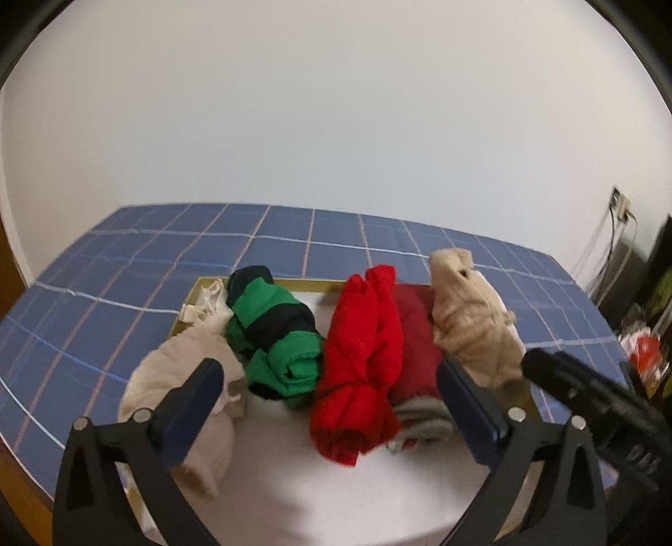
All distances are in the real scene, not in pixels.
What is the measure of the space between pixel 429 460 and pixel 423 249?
34.0cm

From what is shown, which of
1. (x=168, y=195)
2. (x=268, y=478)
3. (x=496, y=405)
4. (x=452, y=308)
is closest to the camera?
(x=496, y=405)

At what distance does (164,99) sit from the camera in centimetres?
33.7

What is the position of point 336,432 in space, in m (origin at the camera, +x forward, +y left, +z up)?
(0.121, -0.003, -0.078)

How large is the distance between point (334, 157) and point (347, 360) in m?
0.40

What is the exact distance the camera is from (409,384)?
0.16 metres

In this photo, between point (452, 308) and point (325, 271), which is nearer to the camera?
point (452, 308)

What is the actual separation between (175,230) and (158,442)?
420 millimetres

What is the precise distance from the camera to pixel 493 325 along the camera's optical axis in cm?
16.4

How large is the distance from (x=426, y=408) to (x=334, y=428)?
6.6 centimetres

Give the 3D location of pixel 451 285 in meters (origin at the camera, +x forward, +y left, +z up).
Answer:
(0.198, -0.101, 0.000)

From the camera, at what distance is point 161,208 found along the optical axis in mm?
461

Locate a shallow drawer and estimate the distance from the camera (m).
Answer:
(294, 282), 0.274 m

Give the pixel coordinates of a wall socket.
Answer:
[620,206]

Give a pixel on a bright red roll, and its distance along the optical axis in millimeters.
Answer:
[361,357], 155 millimeters

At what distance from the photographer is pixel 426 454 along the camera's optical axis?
0.15 m

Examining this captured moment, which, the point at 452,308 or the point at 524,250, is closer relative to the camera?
the point at 452,308

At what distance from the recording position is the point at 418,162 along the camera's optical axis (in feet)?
1.42

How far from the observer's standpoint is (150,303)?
24.6 cm

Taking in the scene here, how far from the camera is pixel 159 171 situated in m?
0.44
